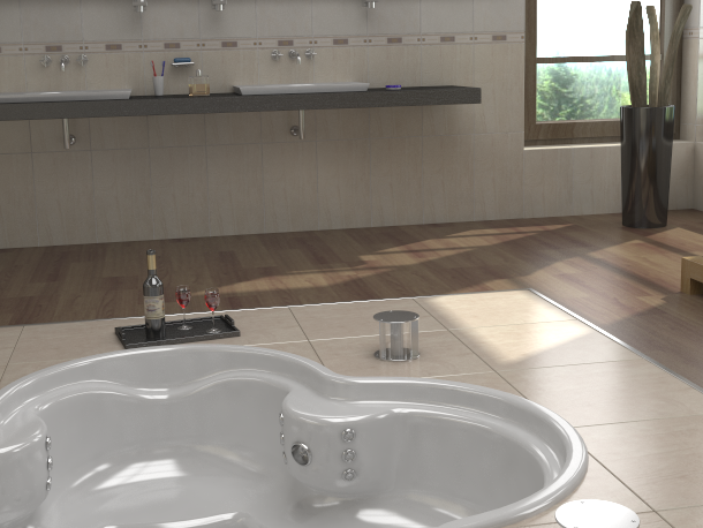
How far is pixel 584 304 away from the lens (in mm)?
3932

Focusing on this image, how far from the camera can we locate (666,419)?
2.72 m

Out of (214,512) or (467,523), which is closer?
(467,523)

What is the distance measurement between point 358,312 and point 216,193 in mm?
1930

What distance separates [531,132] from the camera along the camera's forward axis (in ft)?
19.8

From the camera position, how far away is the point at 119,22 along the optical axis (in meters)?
5.29

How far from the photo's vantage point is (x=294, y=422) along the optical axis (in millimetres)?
2970

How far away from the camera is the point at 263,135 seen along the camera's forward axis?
5.56 meters

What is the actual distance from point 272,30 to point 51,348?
8.40 feet

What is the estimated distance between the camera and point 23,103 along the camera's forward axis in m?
4.80

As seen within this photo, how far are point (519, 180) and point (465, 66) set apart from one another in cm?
73

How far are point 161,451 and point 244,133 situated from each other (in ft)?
8.24

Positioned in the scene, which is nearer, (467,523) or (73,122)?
(467,523)

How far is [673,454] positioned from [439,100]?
119 inches

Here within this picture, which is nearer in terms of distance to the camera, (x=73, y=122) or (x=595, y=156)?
(x=73, y=122)

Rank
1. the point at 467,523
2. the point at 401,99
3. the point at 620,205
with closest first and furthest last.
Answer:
the point at 467,523
the point at 401,99
the point at 620,205

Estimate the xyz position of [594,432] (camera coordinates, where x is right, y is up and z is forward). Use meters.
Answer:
(0.62, -0.43, 2.64)

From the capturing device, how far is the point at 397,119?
224 inches

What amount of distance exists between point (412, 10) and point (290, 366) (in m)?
2.94

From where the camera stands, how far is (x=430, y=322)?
374cm

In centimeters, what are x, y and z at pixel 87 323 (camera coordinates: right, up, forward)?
(-99, -22, 383)

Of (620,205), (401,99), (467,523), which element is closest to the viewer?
(467,523)

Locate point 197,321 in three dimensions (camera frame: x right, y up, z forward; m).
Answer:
(-0.57, -0.21, 3.79)
